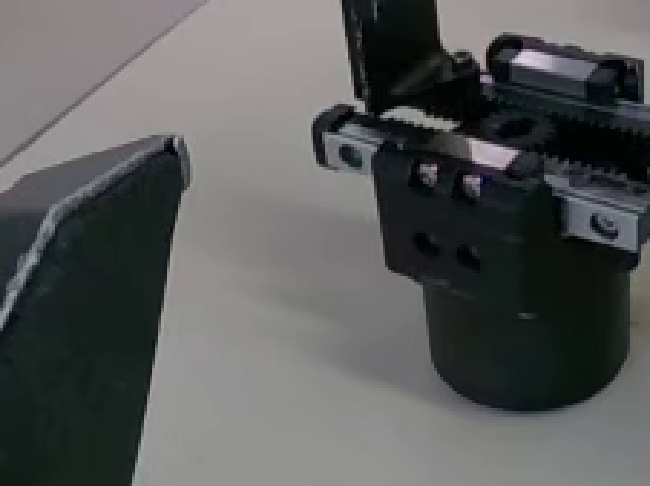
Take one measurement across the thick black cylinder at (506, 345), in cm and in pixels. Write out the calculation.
Real span ≈ 4.3 cm
Opposite edges: (432, 354), (627, 332)
Span in pixels = sqrt((627 - 432)^2 + (354 - 332)^2) = 196 px
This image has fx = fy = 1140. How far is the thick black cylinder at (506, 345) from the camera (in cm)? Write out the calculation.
Depth = focal length * real span / span in pixels = 1140 * 4.3 / 196 = 25.0 cm
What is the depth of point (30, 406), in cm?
7.0
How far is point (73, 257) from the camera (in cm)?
7.7
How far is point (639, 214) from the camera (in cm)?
21.0
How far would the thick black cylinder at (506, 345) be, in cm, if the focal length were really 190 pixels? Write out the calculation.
Depth = focal length * real span / span in pixels = 190 * 4.3 / 196 = 4.2 cm
